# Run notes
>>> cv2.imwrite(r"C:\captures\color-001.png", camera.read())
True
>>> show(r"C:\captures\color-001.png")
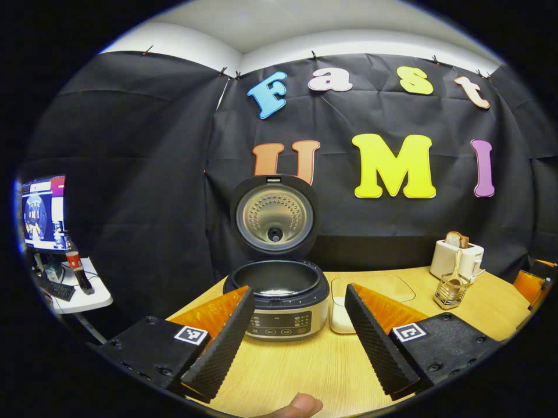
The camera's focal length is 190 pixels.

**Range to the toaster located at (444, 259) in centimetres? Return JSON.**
{"result_cm": 42.4}

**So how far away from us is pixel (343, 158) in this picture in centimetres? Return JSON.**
{"result_cm": 68.1}

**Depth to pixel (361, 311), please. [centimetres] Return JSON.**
{"result_cm": 9.2}

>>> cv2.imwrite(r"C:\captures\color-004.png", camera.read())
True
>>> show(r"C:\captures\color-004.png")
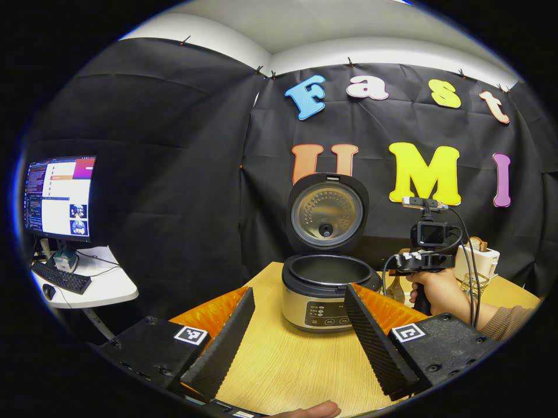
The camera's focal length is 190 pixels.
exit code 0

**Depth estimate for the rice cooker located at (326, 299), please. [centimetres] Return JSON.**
{"result_cm": 26.8}

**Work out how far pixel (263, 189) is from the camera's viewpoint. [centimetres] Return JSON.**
{"result_cm": 89.5}

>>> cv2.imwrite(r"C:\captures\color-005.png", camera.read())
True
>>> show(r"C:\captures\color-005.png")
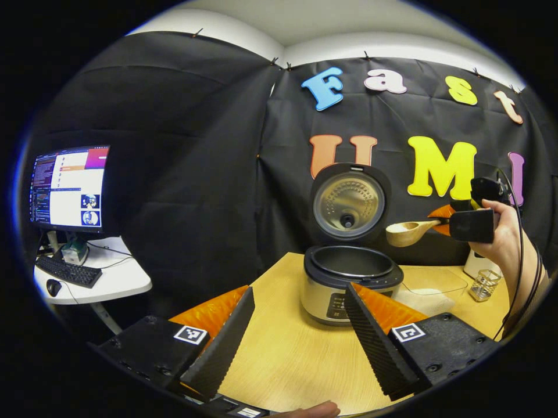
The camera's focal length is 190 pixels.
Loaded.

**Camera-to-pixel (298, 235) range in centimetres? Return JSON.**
{"result_cm": 90.8}

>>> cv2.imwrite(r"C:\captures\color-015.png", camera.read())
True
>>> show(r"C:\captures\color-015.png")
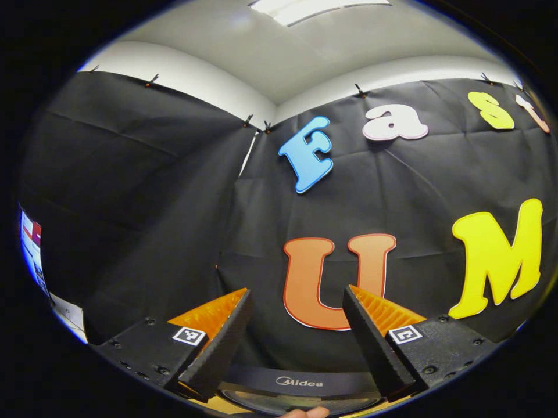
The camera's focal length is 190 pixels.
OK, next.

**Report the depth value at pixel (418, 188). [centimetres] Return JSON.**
{"result_cm": 35.5}

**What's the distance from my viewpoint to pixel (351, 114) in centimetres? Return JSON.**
{"result_cm": 59.9}

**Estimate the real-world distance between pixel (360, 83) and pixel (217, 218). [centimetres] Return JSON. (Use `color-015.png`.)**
{"result_cm": 121.6}

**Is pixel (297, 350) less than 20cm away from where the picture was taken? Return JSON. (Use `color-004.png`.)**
{"result": false}

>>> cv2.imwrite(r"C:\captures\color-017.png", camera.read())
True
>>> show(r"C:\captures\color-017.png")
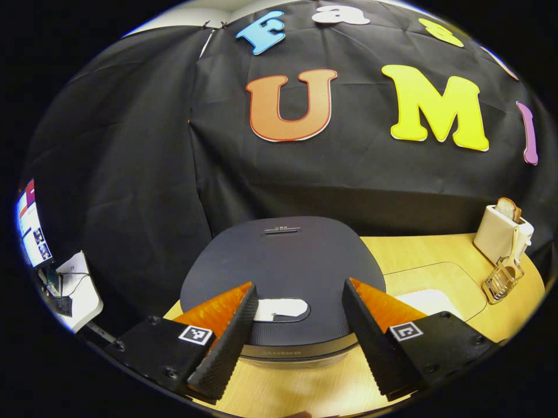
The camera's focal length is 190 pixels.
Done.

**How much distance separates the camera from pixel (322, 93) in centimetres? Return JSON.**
{"result_cm": 44.1}

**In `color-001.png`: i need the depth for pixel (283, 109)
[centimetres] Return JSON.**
{"result_cm": 80.5}

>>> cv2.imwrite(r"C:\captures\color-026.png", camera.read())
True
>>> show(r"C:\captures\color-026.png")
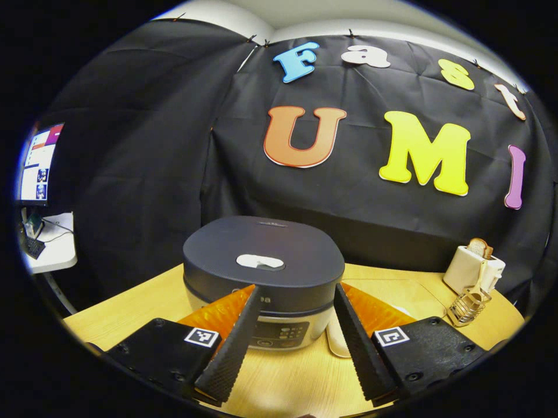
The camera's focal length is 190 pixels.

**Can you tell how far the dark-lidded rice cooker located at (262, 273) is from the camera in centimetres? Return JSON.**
{"result_cm": 16.6}

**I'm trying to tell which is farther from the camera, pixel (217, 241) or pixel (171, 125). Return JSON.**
{"result": "pixel (171, 125)"}

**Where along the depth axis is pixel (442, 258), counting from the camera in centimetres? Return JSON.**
{"result_cm": 44.8}

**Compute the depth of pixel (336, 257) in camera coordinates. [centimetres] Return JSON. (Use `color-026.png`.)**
{"result_cm": 21.1}

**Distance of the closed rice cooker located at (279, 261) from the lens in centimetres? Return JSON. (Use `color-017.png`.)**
{"result_cm": 18.8}

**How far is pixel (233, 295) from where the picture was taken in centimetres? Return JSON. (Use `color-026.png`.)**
{"result_cm": 12.4}

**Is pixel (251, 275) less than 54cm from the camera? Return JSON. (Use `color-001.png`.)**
{"result": true}

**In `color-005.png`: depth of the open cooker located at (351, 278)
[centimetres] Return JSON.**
{"result_cm": 28.7}

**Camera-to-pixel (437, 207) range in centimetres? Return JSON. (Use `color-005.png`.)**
{"result_cm": 53.8}

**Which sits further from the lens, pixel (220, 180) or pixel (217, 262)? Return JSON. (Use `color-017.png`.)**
{"result": "pixel (220, 180)"}

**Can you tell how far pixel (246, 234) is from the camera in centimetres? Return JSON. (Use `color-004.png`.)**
{"result_cm": 94.9}

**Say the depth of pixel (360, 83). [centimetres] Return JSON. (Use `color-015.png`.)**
{"result_cm": 83.1}

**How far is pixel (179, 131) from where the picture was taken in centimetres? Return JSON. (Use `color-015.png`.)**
{"result_cm": 66.0}

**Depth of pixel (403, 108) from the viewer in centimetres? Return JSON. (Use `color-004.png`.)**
{"result_cm": 58.7}

